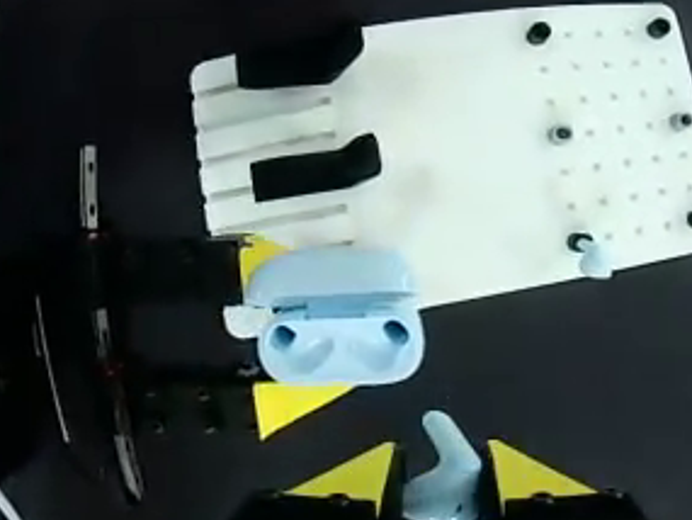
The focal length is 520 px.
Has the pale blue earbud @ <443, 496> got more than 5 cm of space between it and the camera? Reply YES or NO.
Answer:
YES
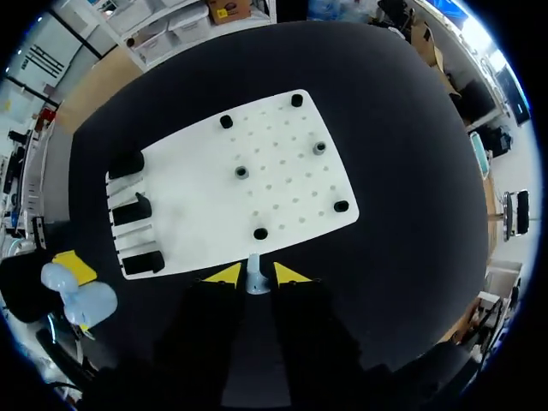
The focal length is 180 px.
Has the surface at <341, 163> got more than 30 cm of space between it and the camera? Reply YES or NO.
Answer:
NO
